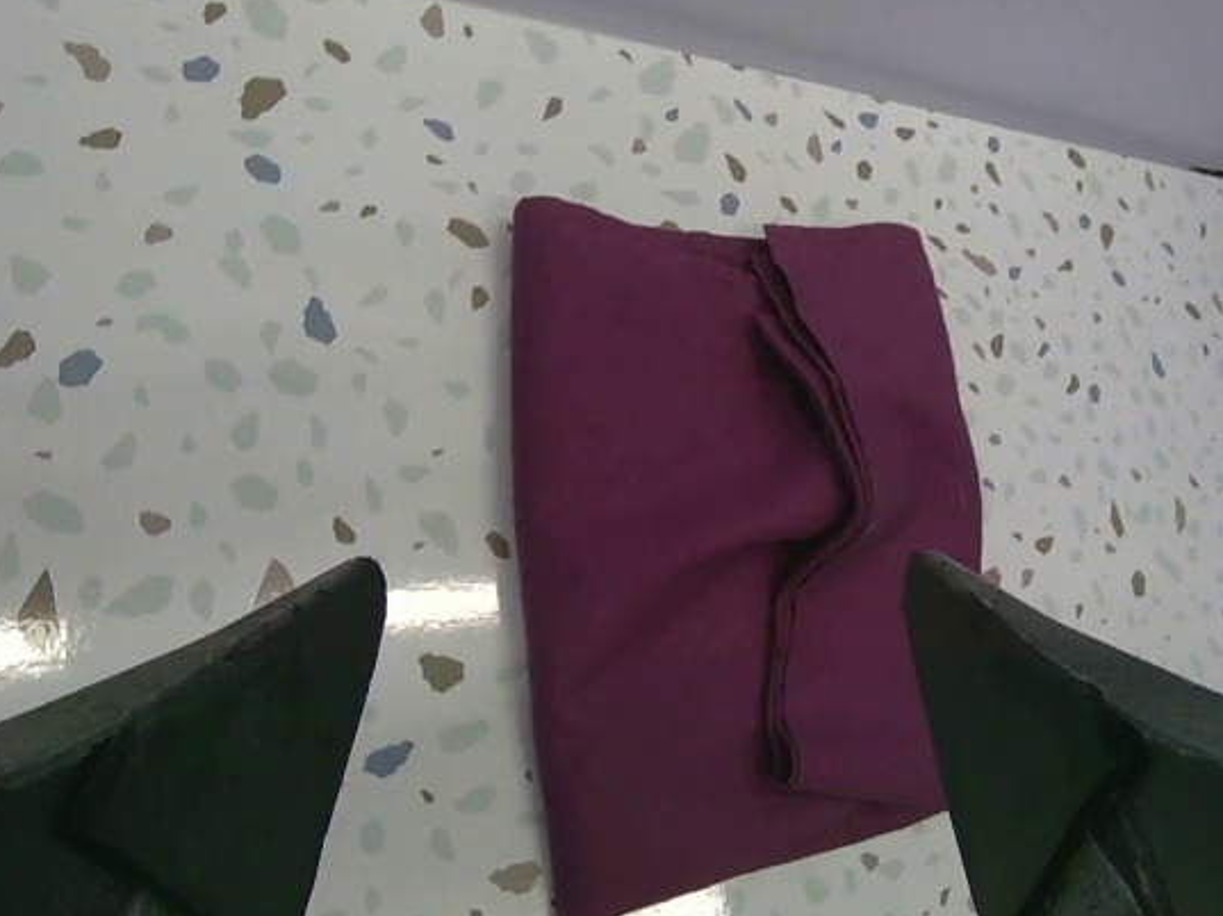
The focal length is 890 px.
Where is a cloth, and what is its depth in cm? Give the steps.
Position in the image: (741, 445)
Edge pixels: (728, 239), (774, 861)
Size in the image = √((774 − 728)² + (861 − 239)²) = 624 px
Real size ≈ 31.6 cm
Depth = focal length × real size / size in the image = 890 × 31.6 / 624 = 45.1 cm
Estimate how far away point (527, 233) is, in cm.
41.6
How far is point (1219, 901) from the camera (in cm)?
6.4
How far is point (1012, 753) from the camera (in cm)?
10.1
